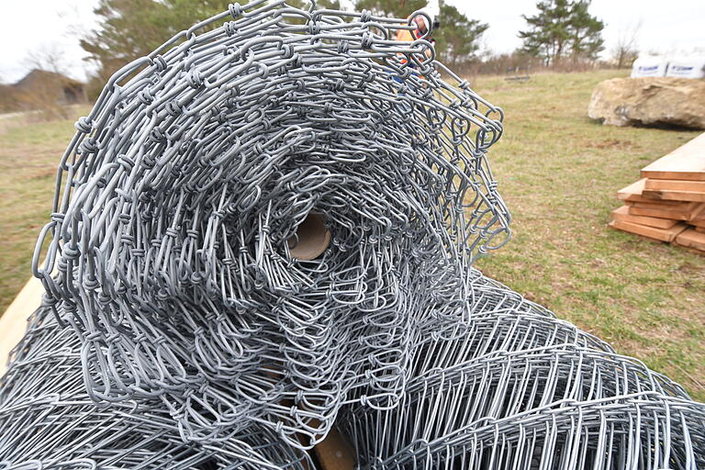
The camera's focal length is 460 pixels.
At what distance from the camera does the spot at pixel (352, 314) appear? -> That's 47.8 cm.
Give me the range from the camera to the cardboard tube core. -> Roughly 52.1 cm.
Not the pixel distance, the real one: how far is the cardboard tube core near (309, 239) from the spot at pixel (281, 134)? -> That's roughly 14.7 cm.
